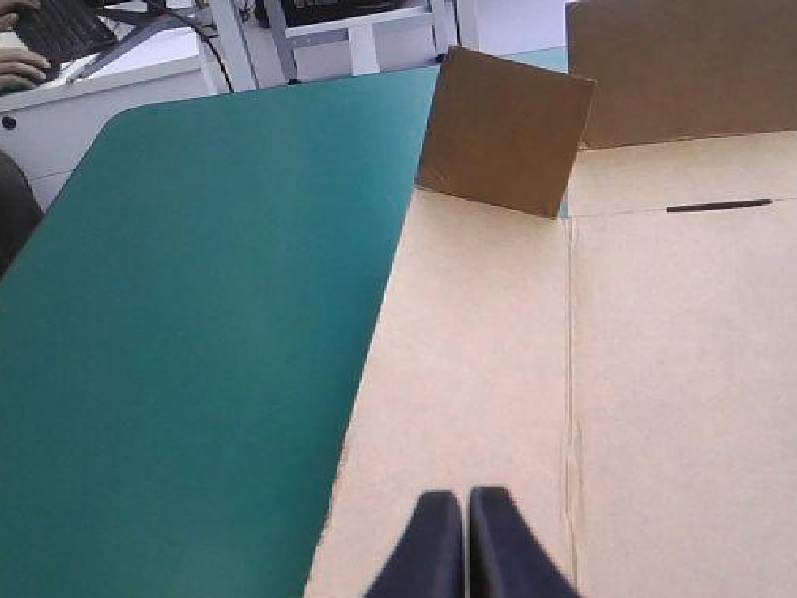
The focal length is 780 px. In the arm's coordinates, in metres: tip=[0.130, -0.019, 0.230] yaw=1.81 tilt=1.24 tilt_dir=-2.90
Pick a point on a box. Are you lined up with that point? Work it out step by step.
Box: at (706, 370)
Spot straight below the gripper: below the image
Offset right in the image ≈ 0.121 m
Offset up in the image ≈ 0.208 m
Image right, in the arm's axes = (cos(yaw), sin(yaw)) = (cos(1.81), sin(1.81)) = (-0.237, 0.972)
Image up, in the arm's axes = (-sin(yaw), cos(yaw)) = (-0.972, -0.237)
Move = offset right × image right + offset up × image up = 0.121 × (-0.237, 0.972) + 0.208 × (-0.972, -0.237) = (-0.231, 0.068) m
Target = tip + move = (0.130, -0.019) + (-0.231, 0.068) = (-0.101, 0.049) m
Length of the move = √((-0.231)² + 0.068²) = 0.241 m
Lined up (within 0.02 m)? 0.241 ≥ 0.02, so no
